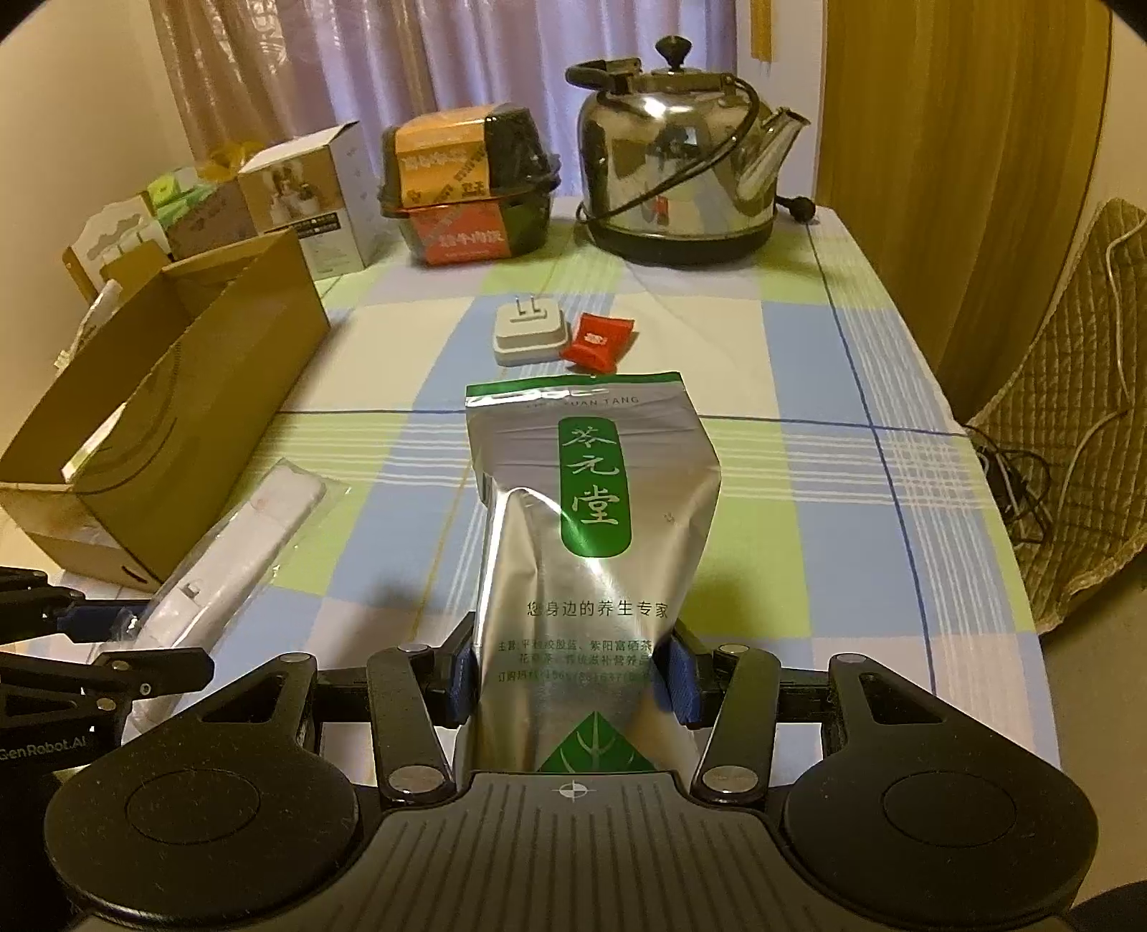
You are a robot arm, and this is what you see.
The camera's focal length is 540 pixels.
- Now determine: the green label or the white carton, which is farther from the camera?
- It would be the white carton.
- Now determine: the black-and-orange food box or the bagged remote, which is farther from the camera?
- It would be the black-and-orange food box.
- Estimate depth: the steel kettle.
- Roughly 43.0 cm.
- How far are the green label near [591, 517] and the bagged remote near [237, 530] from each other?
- About 17.8 cm, straight-line.
